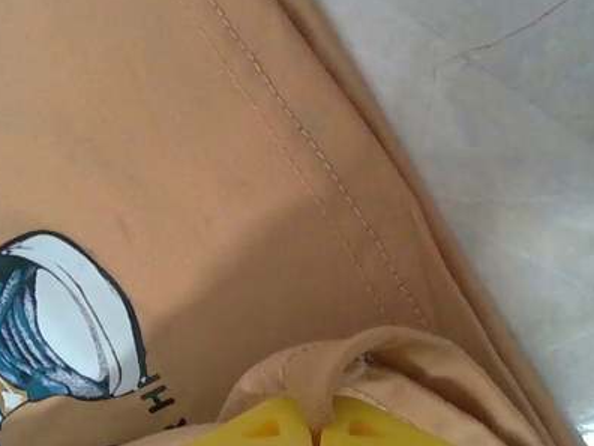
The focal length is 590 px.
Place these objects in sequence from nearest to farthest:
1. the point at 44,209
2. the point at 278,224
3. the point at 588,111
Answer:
the point at 588,111
the point at 278,224
the point at 44,209

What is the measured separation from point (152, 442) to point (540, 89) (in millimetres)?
124

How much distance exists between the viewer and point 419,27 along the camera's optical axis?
0.11 metres

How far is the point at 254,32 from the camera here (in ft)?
0.40

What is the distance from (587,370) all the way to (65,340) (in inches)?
5.01

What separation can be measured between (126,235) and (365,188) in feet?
0.21

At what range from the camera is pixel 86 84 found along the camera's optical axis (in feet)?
0.46

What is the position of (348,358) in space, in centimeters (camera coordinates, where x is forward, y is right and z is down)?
(9.7, 0.9, 2.2)

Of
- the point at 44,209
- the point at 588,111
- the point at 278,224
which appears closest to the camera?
the point at 588,111

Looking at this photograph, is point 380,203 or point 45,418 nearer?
point 380,203

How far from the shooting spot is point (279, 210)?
0.434ft

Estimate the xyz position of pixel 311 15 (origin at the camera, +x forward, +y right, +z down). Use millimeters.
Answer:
(118, 3, -42)

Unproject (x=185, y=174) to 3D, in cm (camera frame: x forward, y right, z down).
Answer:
(13.9, -2.6, -1.1)

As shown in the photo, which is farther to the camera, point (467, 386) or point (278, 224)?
point (278, 224)

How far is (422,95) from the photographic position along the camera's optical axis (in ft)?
0.38

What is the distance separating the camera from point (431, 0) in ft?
0.36

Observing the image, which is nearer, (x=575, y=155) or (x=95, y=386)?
(x=575, y=155)

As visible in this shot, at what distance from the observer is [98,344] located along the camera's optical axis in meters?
0.16

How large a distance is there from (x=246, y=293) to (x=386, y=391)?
0.05 m

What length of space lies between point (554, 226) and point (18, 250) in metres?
0.13

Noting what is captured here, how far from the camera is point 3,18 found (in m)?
0.14

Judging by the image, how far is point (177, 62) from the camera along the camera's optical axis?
132 mm
